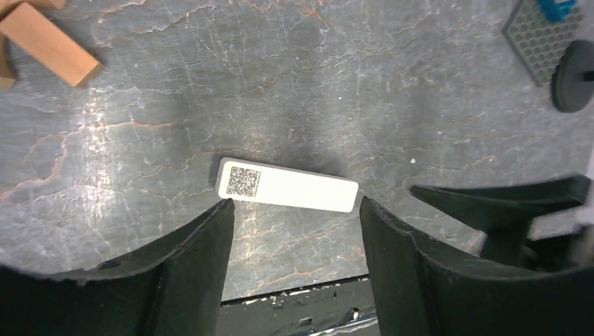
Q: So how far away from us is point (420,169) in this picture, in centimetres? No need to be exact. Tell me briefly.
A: The distance between the lens and point (420,169) is 39 centimetres.
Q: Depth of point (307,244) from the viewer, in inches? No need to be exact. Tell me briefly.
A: The camera sees point (307,244) at a depth of 14 inches.
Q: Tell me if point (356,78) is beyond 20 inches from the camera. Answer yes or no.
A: no
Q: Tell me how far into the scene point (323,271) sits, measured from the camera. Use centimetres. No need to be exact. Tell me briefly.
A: Seen from the camera, point (323,271) lies at a depth of 36 centimetres.
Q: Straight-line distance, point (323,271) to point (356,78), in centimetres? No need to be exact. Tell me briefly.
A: From point (323,271) to point (356,78) it is 23 centimetres.
